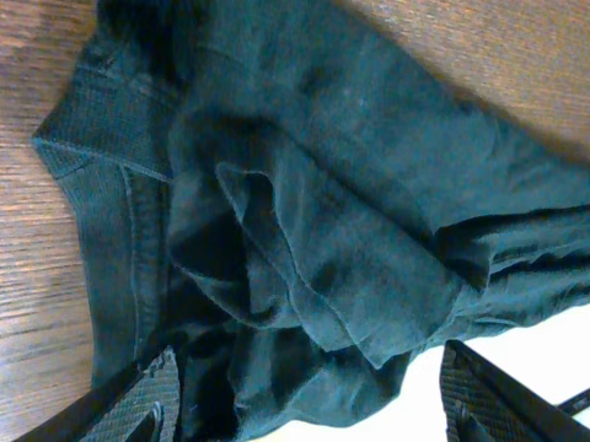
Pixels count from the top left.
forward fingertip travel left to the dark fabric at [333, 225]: 0.05 metres
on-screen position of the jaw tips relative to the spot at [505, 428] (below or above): above
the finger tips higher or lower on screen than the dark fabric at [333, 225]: lower
